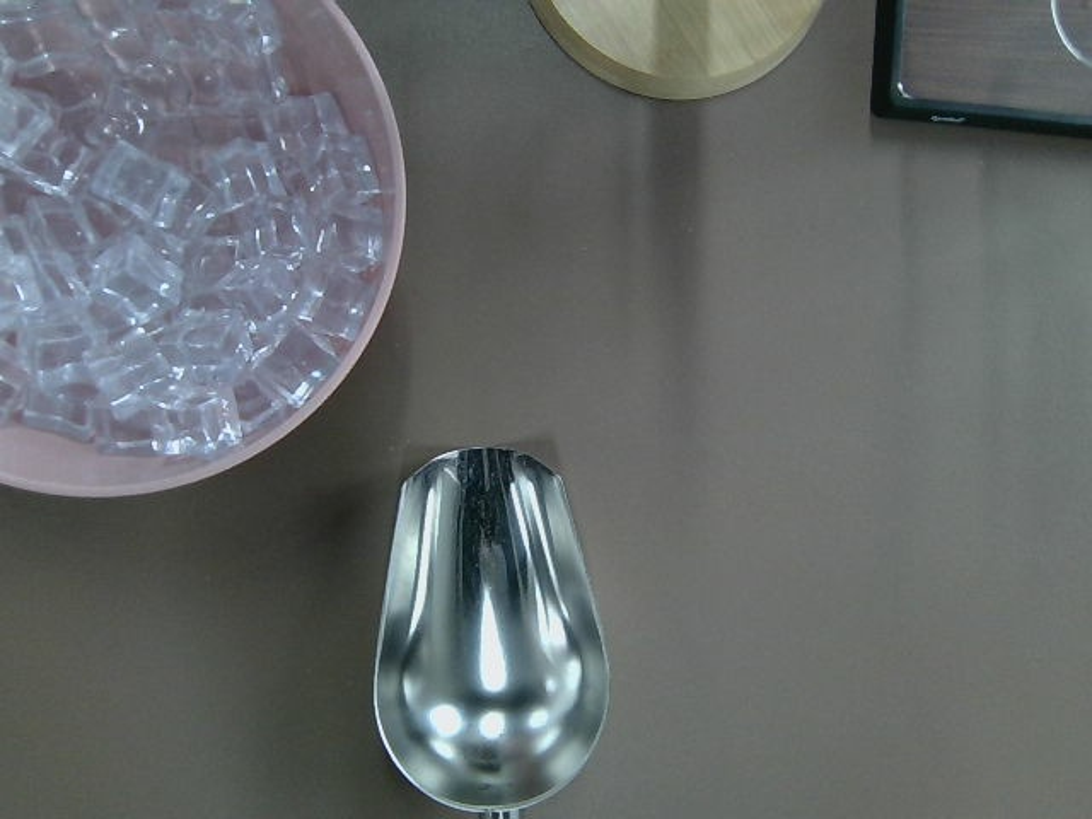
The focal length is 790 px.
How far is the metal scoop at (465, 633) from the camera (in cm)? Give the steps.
Actual size ~ 9.2 cm
Endpoints: (381, 633), (599, 633)
Apparent size = 599 - 381 = 218 px
Depth = focal length * actual size / apparent size = 790 * 9.2 / 218 = 33.3 cm
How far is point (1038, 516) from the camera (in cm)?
39.2
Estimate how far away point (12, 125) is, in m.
0.284
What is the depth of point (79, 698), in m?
0.350
